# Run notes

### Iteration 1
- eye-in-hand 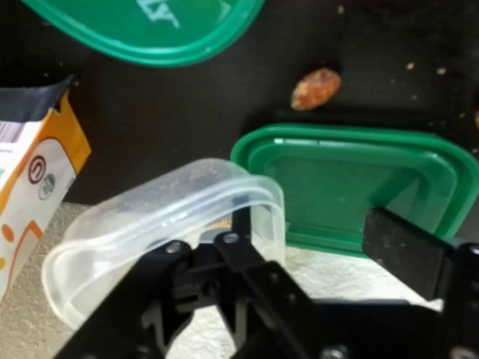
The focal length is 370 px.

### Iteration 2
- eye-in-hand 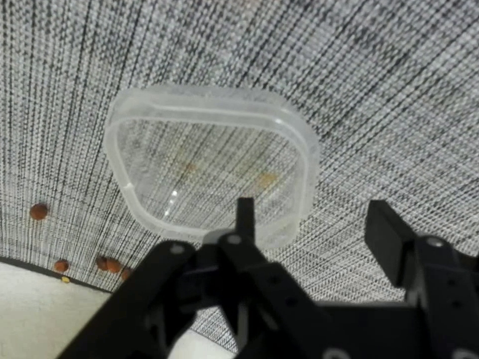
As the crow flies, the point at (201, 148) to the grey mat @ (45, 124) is 8.7 cm.
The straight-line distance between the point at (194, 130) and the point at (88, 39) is 6.1 cm.
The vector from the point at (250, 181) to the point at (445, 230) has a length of 11.7 cm.
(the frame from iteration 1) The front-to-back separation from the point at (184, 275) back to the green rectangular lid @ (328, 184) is 4.3 cm.
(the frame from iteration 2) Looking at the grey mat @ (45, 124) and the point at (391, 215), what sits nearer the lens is the point at (391, 215).
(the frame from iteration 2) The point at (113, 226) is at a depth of 26.9 cm.
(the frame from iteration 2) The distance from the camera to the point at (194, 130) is 18.4 cm.
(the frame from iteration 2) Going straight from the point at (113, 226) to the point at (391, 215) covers 19.7 cm.
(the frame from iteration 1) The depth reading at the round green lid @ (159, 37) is 11.2 cm.
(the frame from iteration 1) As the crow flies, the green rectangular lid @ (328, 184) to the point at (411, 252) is 4.2 cm.
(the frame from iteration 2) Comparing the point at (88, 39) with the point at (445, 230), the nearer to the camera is the point at (88, 39).
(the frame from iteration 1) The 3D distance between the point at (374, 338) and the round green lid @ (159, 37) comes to 10.2 cm.
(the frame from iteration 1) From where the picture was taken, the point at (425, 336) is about 8.1 cm away.
